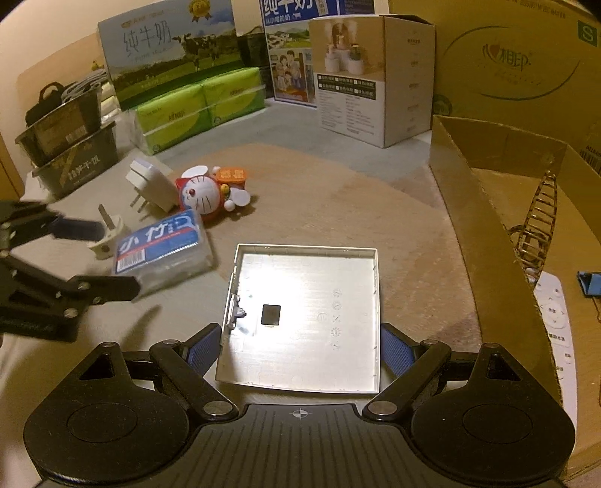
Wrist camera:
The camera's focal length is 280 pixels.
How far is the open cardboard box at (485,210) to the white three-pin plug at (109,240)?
Looks like 32.1 cm.
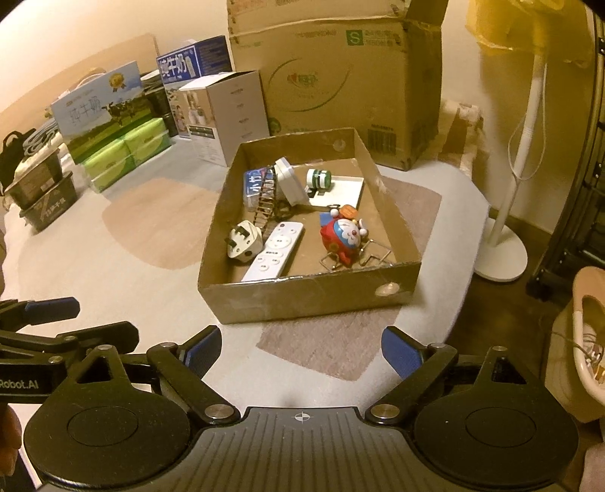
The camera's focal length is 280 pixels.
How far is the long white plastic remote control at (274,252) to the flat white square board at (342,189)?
Looks like 16.8 cm.
